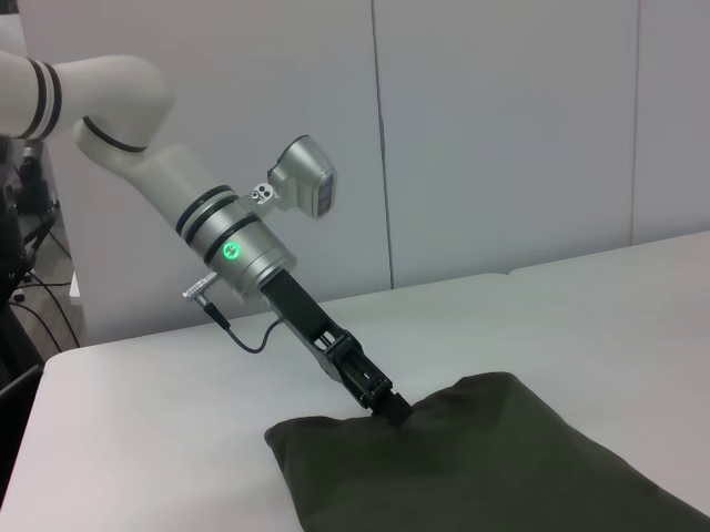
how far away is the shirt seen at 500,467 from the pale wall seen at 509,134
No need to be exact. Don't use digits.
fifty-four centimetres
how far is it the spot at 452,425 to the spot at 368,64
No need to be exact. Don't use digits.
forty-eight centimetres
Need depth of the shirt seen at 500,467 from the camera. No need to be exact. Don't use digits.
fifty centimetres
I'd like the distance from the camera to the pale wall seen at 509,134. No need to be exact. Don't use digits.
ninety-two centimetres
